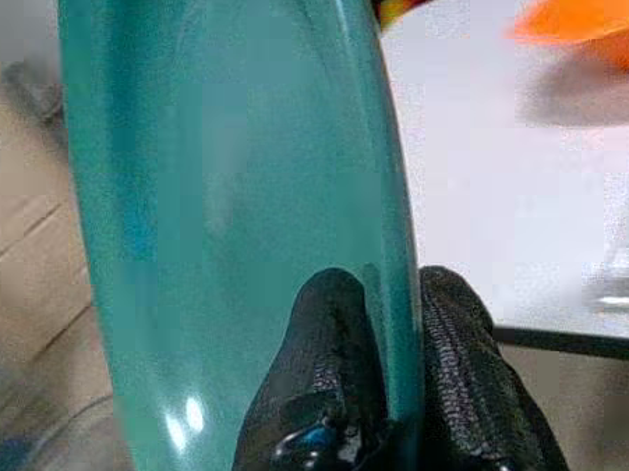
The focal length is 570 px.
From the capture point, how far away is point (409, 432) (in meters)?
0.064

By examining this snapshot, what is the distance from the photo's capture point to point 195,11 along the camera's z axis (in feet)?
0.483

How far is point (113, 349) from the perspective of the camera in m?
0.220

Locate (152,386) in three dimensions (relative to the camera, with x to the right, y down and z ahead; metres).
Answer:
(-0.060, 0.056, 0.211)

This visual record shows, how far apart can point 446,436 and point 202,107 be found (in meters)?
0.123

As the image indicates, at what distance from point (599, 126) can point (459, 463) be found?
0.397m

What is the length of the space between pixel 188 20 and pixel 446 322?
0.117 metres

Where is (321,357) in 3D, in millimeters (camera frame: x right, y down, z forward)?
(1, 15, 69)

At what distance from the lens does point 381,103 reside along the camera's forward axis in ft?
0.198

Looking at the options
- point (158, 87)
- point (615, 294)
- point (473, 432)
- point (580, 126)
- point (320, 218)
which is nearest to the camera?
point (473, 432)

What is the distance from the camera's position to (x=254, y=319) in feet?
0.518

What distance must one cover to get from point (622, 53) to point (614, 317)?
242 millimetres

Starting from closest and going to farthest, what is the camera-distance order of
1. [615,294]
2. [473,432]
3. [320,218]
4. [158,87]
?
[473,432], [320,218], [158,87], [615,294]

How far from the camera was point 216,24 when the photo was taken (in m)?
0.139

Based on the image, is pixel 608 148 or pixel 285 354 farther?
pixel 608 148

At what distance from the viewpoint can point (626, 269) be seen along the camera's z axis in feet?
0.915

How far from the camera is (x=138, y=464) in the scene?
205 mm

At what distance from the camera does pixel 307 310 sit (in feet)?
0.264

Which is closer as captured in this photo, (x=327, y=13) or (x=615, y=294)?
(x=327, y=13)

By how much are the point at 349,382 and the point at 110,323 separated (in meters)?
0.177

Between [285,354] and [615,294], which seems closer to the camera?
[285,354]

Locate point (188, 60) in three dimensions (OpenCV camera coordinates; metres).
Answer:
(-0.035, -0.049, 0.160)

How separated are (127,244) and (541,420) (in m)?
0.178
